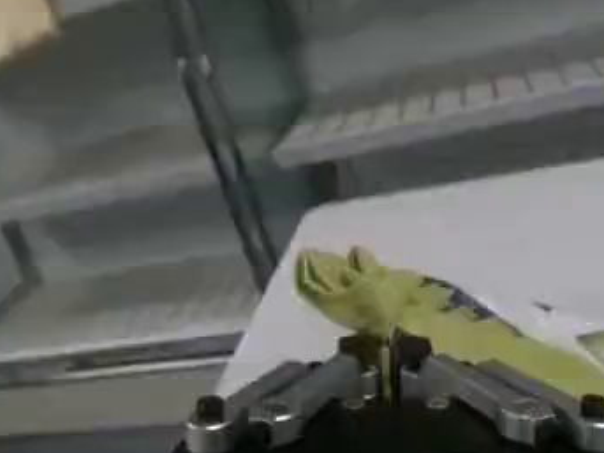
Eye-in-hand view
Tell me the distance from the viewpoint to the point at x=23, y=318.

That's 5.3 ft.

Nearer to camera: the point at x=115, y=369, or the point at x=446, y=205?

The point at x=446, y=205, by the look of it.

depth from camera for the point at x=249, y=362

Depth: 1.4 ft.

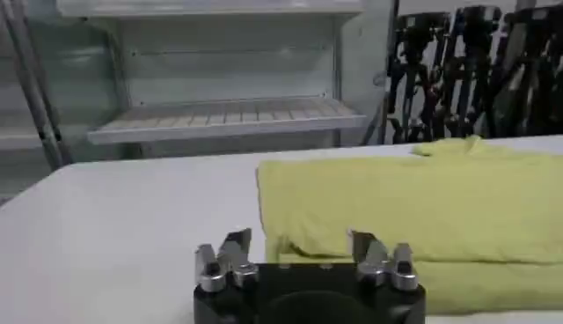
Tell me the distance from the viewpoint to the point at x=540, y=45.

That's 3.8 ft.

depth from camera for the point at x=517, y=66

Depth: 4.0 ft.

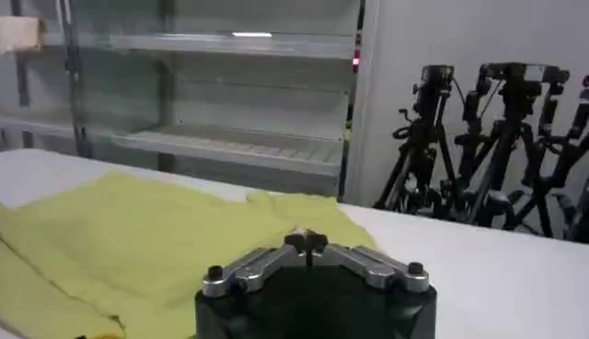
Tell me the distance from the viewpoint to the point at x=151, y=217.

That's 1.4 ft.

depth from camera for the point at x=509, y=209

Depth: 3.4 ft.

